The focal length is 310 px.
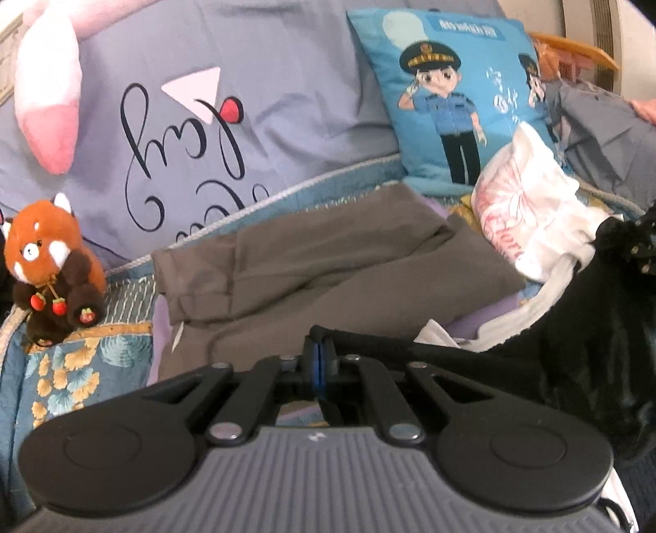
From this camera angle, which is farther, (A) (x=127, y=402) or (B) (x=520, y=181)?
(B) (x=520, y=181)

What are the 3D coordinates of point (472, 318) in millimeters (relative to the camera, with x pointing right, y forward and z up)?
(128, 227, -38)

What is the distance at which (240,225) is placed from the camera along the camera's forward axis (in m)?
0.510

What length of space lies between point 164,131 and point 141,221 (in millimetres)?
164

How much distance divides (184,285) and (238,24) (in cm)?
43.6

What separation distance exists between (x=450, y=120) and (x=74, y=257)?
0.621m

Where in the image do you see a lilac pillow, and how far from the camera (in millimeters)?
[246, 103], 444 millimeters

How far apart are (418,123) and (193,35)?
1.321 feet

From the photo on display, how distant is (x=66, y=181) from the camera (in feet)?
1.361

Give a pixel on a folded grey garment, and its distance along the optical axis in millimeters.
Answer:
(328, 267), 270 millimeters

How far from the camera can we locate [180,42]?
0.371 metres

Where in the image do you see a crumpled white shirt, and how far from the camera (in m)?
(533, 205), 0.294 m

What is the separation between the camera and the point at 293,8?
1.231 feet

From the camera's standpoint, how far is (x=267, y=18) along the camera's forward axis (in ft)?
1.245

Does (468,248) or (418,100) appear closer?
(468,248)

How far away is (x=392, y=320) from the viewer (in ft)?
0.727

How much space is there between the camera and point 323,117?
477 millimetres

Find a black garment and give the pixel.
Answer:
(574, 349)

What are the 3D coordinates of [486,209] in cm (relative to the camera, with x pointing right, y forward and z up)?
(20.0, 31.6, 7.3)

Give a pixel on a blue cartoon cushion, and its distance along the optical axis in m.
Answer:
(451,103), 0.393 m

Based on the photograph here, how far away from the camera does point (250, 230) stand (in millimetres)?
334

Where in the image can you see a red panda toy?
(49, 267)

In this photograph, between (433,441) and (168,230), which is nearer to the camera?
(433,441)
